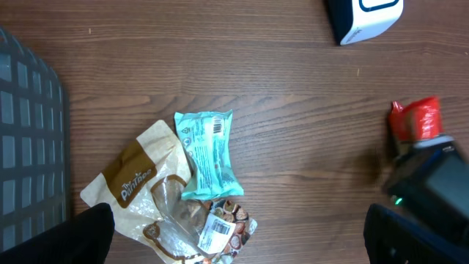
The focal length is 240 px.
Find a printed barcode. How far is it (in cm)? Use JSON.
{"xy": [222, 228], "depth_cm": 30.9}
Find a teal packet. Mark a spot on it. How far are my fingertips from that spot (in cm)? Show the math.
Where the fingertips would meet: pixel (233, 217), depth ≈ 9.5 cm
Teal packet: pixel (202, 127), depth ≈ 33.7 cm
Ahead = object depth - fingertip depth = 33.7 - 9.5 = 24.2 cm
Right of the fingertips ≈ -4.6 cm
Down from the fingertips ≈ -4.1 cm
Total distance = sqrt(ahead^2 + right^2 + down^2) = sqrt(24.2^2 + (-4.6)^2 + (-4.1)^2) = 25.0 cm
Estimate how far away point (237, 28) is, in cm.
38.1
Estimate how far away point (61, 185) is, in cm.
28.5
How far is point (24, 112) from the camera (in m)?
0.22
